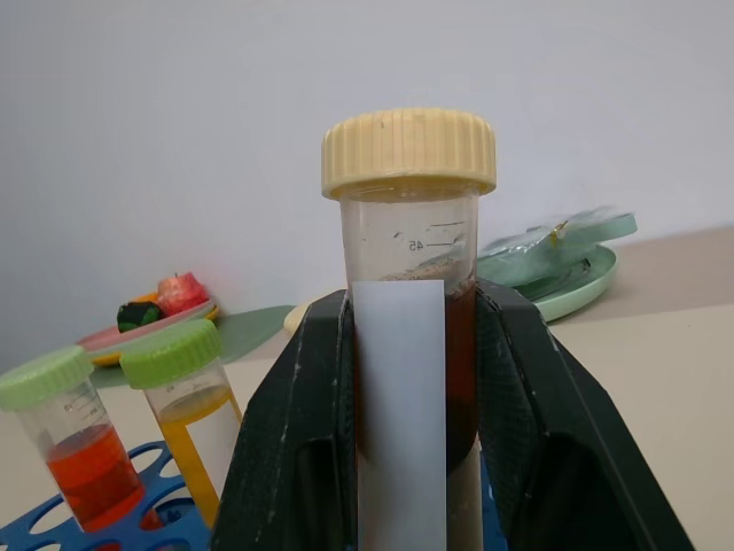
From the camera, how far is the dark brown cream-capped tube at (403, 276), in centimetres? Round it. 8 centimetres, roughly.
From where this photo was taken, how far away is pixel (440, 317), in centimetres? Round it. Estimated at 7 centimetres.
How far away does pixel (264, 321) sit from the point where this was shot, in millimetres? Looks like 658 millimetres.
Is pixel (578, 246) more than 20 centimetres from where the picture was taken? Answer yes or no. Yes
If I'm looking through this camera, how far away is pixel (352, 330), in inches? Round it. About 3 inches.
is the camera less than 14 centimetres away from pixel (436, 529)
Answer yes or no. Yes
